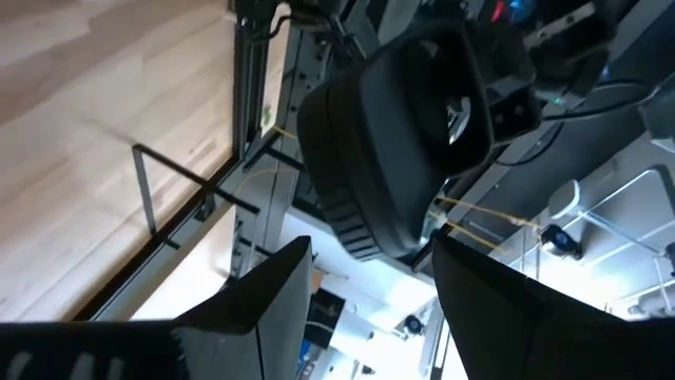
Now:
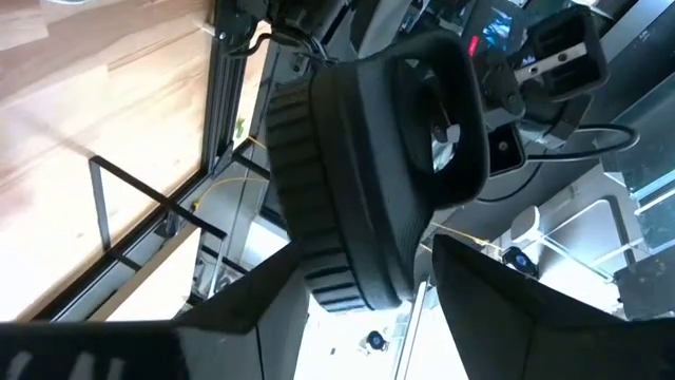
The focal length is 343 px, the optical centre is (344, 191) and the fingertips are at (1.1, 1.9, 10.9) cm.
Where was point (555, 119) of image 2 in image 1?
[572, 79]
